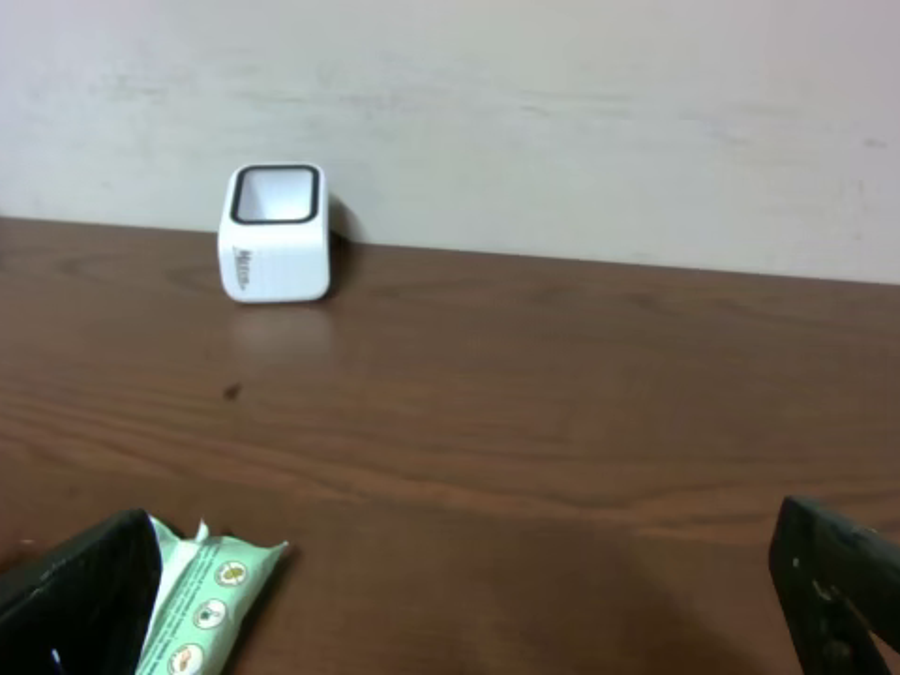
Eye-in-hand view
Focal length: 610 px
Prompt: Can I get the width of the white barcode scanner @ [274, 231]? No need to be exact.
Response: approx. 9 cm

